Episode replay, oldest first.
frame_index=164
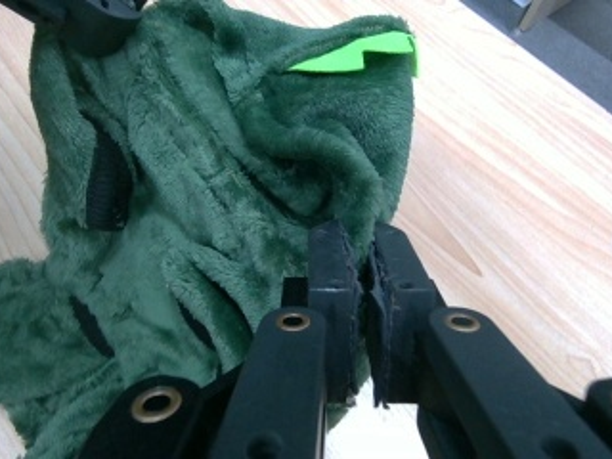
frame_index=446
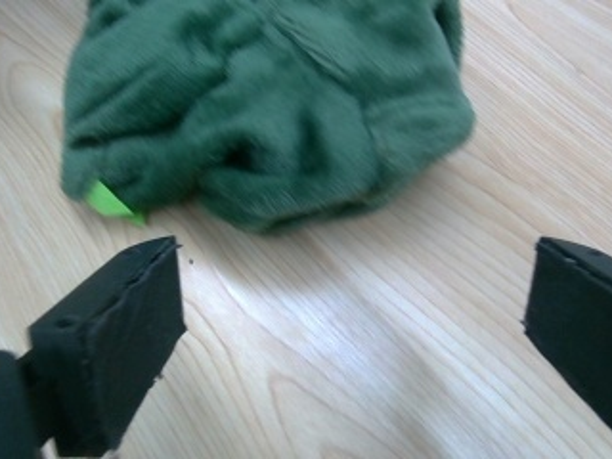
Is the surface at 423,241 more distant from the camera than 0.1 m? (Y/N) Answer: Y
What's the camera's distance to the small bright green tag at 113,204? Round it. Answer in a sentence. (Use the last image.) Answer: The estimated depth of the small bright green tag at 113,204 from the camera is 0.15 m.
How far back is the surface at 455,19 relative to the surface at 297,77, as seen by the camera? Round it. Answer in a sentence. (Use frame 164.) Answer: Seen from the camera, the surface at 455,19 lies further off than the surface at 297,77 by about 0.23 m.
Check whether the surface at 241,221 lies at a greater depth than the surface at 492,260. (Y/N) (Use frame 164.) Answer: N
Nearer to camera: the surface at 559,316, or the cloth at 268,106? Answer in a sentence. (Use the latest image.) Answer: For the surface at 559,316 versus the cloth at 268,106, closer to the camera is the surface at 559,316.
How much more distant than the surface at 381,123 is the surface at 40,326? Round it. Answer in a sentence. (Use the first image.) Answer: The additional distance from the camera to the surface at 40,326, beyond the surface at 381,123, is 0.09 m.
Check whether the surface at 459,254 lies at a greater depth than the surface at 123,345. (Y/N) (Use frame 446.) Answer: Y
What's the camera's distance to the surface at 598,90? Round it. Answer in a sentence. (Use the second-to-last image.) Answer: In camera coordinates, the surface at 598,90 has a depth of 1.10 m.
